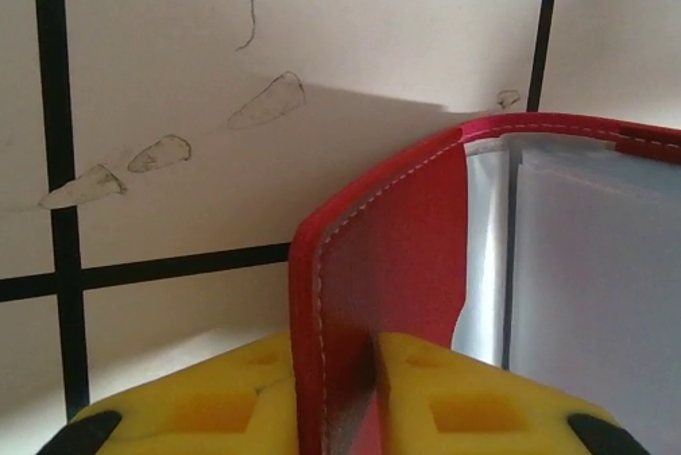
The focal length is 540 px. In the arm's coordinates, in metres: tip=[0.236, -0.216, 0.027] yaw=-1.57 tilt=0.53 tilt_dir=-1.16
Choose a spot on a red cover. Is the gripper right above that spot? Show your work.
Red cover: at (379, 257)
Going straight down, the gripper lands at: (343, 356)
Gap right in the image ~ 0.005 m
Gap up in the image ~ 0.019 m
Image right, in the arm's axes = (cos(yaw), sin(yaw)) = (cos(-1.57), sin(-1.57)) = (0.001, -1.000)
Image up, in the arm's axes = (-sin(yaw), cos(yaw)) = (1.000, 0.001)
Move = gap right * image right + gap up * image up = 0.005 * (0.001, -1.000) + 0.019 * (1.000, 0.001) = (0.019, -0.005) m
Target = tip + move = (0.236, -0.216) + (0.019, -0.005) = (0.255, -0.221) m
Length of the move = sqrt(0.019**2 + (-0.005)**2) = 0.01965 m
Lined up (within 0.02 m)? 0.01965 < 0.02, so yes
